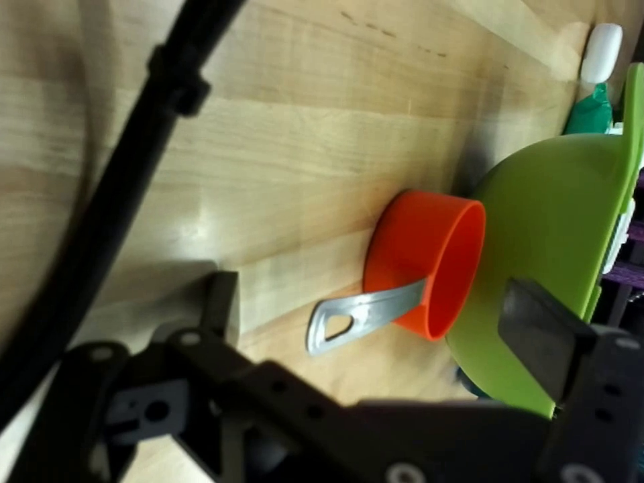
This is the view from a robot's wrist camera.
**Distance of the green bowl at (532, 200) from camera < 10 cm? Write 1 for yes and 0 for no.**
0

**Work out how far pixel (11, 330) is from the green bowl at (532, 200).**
25.7 cm

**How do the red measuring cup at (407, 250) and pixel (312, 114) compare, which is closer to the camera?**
pixel (312, 114)

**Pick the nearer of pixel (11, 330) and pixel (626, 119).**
pixel (11, 330)

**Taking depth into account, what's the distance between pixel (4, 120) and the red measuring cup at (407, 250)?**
17.3 cm

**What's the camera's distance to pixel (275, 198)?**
16.7 cm

